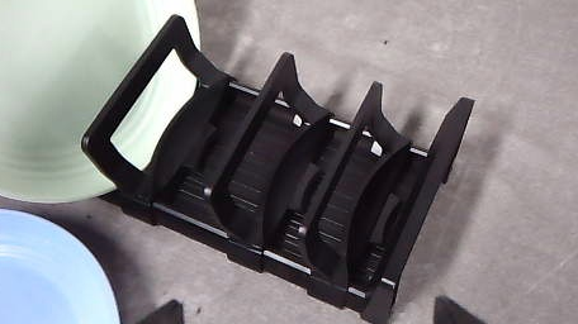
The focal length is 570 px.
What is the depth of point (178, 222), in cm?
36.3
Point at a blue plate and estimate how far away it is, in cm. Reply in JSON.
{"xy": [0, 299], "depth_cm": 35.6}
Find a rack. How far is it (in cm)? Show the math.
Pixel: (353, 200)
Opposite edges: (119, 87), (426, 213)
Size in the image = √((426 − 119)² + (213 − 87)²) = 332 px
True size ≈ 18.6 cm
Depth = focal length × true size ÷ size in the image = 570 × 18.6 ÷ 332 = 31.9 cm
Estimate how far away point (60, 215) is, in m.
0.38
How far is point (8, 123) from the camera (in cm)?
32.5
